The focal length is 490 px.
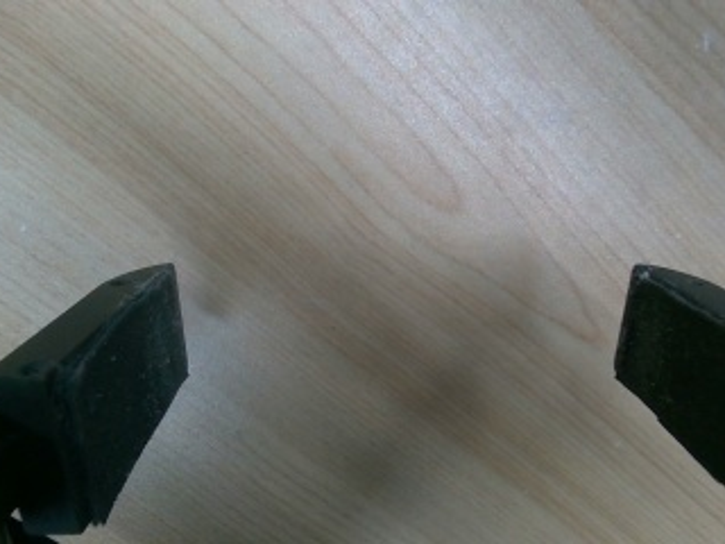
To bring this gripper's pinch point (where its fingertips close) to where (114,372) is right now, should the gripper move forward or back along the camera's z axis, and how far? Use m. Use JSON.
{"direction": "back", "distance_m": 0.044}

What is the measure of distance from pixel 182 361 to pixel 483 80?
82 mm

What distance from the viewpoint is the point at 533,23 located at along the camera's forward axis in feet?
0.330

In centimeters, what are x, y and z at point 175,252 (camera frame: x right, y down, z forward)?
(-4.0, -0.4, 10.7)

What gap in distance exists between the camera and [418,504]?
0.128 m

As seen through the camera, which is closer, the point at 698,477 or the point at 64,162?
the point at 64,162

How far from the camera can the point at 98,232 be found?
105 mm

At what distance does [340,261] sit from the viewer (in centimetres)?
11.0

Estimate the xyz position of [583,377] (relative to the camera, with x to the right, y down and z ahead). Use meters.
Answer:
(0.055, 0.026, 0.121)

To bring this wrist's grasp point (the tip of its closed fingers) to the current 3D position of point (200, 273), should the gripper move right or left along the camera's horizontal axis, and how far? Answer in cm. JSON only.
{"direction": "left", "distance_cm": 4.7}

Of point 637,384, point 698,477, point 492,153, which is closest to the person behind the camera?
point 637,384

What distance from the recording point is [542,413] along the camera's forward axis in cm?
12.3

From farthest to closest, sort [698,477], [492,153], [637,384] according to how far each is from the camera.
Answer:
[698,477], [492,153], [637,384]

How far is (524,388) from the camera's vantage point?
0.121 meters

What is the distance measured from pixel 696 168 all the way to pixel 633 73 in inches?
1.04

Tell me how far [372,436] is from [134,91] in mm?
93

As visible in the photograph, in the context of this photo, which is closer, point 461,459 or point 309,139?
point 309,139

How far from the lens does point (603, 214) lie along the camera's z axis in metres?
0.110

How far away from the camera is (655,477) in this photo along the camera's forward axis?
0.130m

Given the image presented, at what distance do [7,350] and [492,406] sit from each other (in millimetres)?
113

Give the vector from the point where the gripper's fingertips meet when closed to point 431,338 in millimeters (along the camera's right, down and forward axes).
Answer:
(5, 9, 3)

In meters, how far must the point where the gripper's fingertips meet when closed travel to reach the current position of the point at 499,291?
0.021

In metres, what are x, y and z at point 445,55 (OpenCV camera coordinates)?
(0.017, -0.045, 0.101)

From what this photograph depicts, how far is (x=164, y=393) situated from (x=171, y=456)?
0.153 feet

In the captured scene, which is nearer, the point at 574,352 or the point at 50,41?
the point at 50,41

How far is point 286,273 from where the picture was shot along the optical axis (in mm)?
110

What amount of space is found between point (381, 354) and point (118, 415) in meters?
0.061
